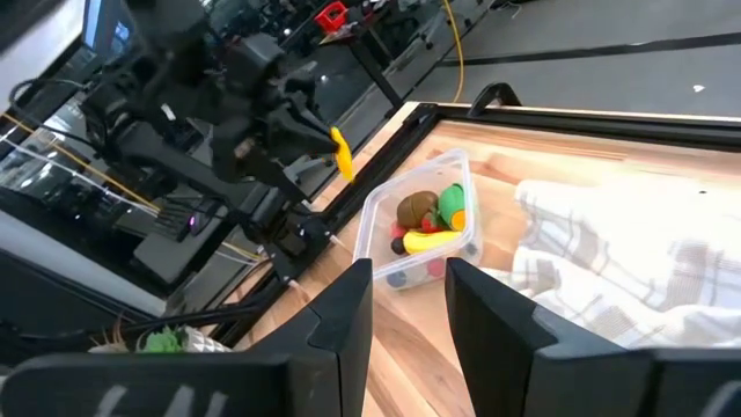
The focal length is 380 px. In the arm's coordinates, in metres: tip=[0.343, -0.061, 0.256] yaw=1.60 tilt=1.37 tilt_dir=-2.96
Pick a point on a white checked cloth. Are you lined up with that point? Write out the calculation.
White checked cloth: pixel (629, 253)
Spot straight below the gripper: below the image
Offset right in the image ≈ 0.077 m
Offset up in the image ≈ 0.148 m
Image right, in the arm's axes = (cos(yaw), sin(yaw)) = (cos(1.60), sin(1.60)) = (-0.029, 1.000)
Image up, in the arm's axes = (-sin(yaw), cos(yaw)) = (-1.000, -0.029)
Move = offset right * image right + offset up * image up = 0.077 * (-0.029, 1.000) + 0.148 * (-1.000, -0.029) = (-0.150, 0.073) m
Target = tip + move = (0.343, -0.061) + (-0.150, 0.073) = (0.193, 0.012) m
Distance to move = sqrt((-0.150)^2 + 0.073^2) = 0.167 m
Lined up (within 0.02 m)? 0.167 >= 0.02, so no
